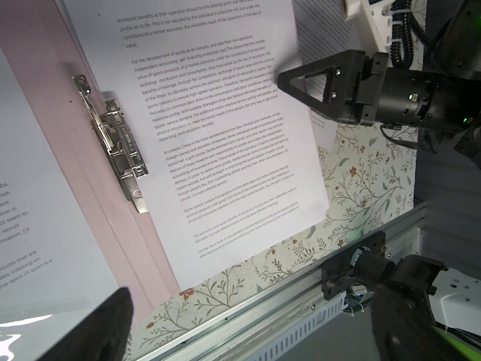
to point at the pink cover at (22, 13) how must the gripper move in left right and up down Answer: I'd say 176 millimetres to the left and 101 millimetres up.
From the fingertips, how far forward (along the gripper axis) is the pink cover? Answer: 158 millimetres ahead.
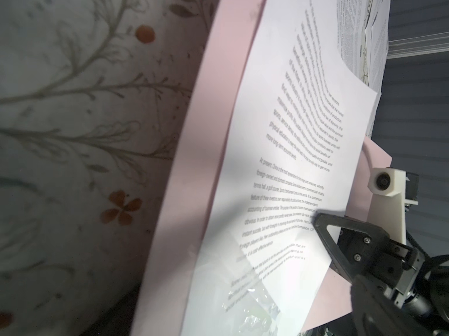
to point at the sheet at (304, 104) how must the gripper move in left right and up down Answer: I'd say 36 millimetres to the right and 68 millimetres up.
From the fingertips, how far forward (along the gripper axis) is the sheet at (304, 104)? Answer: 75 millimetres ahead.
